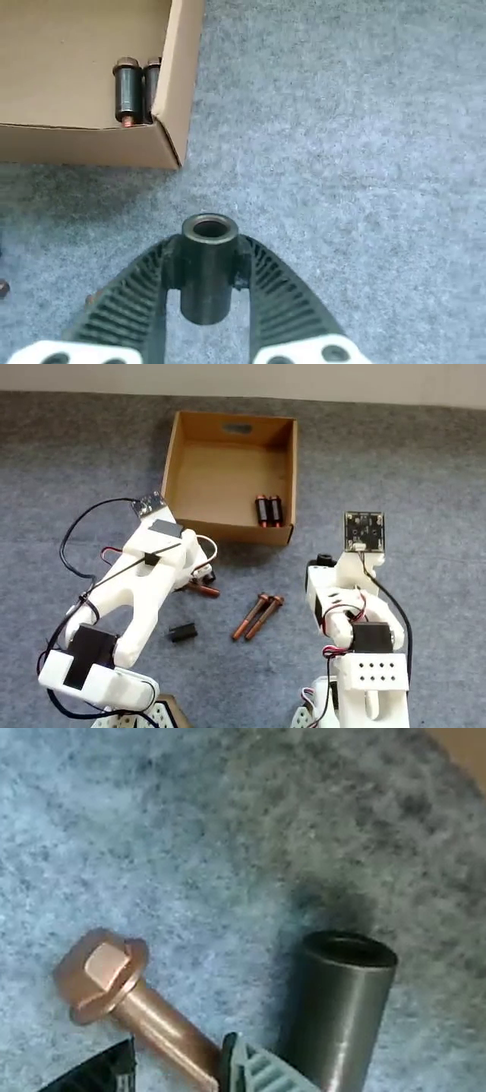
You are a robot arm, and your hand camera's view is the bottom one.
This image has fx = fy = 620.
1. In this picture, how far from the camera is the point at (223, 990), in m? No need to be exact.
0.12m
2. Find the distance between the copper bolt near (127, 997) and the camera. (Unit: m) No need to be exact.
0.11m
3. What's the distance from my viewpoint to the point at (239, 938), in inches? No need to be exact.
5in
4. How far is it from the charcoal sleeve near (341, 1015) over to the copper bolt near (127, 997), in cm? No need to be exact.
4cm
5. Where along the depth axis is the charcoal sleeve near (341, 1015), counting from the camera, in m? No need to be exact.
0.11m
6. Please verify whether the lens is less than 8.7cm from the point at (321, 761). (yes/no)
no
